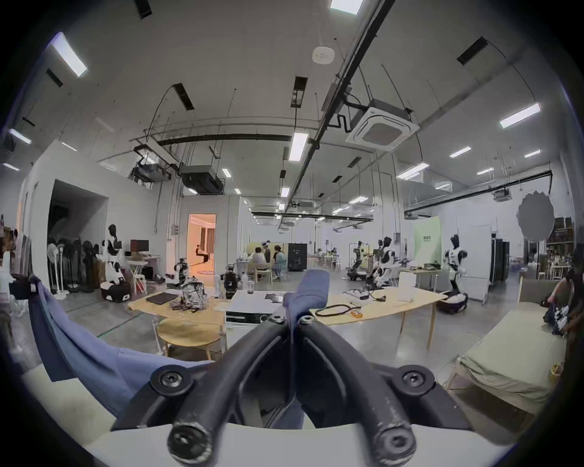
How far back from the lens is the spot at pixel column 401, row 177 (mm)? Maybe 4317 mm.
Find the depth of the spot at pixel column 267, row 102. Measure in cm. It's roughly 392.1 cm from the lens.
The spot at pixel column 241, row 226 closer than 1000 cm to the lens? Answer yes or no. Yes.
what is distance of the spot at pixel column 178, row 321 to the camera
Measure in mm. The depth is 1488 mm.
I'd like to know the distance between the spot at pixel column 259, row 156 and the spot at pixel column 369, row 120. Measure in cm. I get 589.0 cm.
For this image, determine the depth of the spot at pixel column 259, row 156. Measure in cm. 715.7 cm, roughly.
